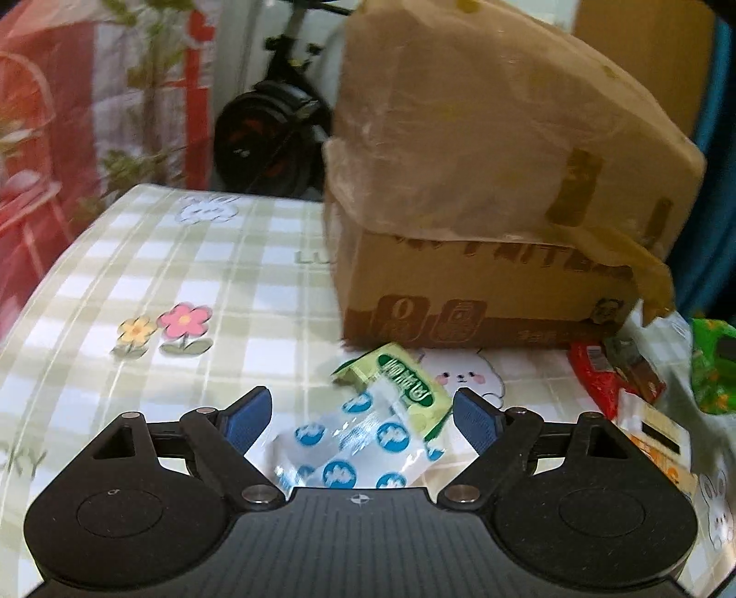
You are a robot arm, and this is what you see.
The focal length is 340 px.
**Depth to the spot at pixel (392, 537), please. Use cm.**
4.8

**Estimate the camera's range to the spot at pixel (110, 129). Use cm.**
51.9

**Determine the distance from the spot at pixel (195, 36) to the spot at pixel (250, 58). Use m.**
0.499

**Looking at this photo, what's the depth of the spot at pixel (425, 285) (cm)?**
20.1

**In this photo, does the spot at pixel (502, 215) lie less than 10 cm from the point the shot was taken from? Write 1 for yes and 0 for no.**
0

